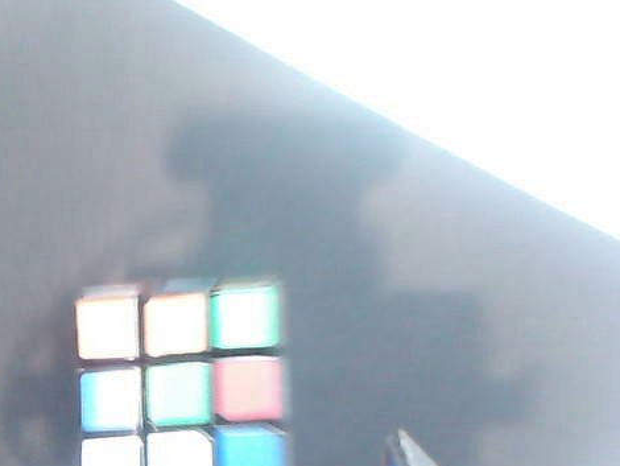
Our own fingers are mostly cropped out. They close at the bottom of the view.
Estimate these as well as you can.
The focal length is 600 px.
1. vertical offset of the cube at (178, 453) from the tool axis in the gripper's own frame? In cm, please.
Down: 6.2cm.
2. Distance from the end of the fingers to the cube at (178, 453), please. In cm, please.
About 7.8cm.
